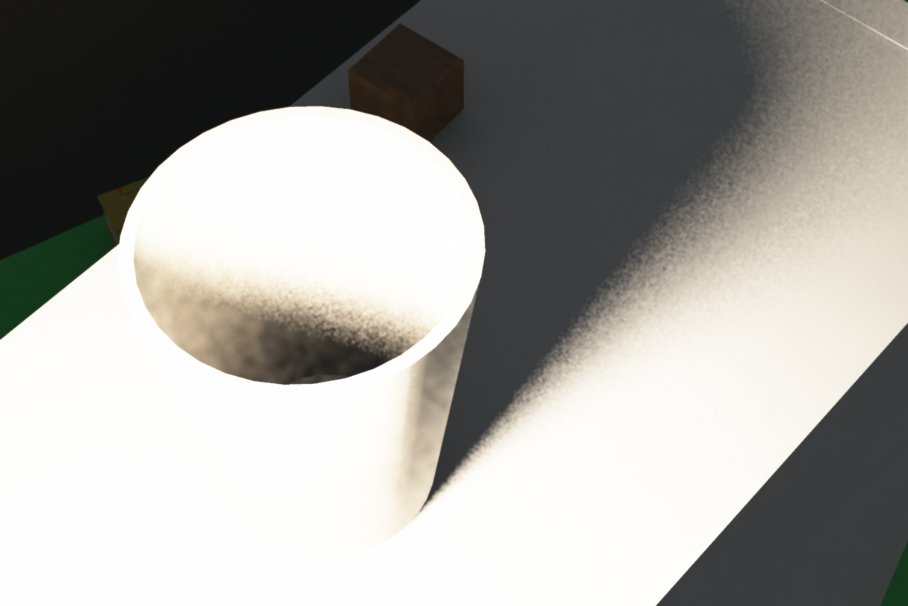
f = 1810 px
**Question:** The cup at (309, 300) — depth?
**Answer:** 442 mm

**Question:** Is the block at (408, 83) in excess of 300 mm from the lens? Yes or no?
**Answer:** yes

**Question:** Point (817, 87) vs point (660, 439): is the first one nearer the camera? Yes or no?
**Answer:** no

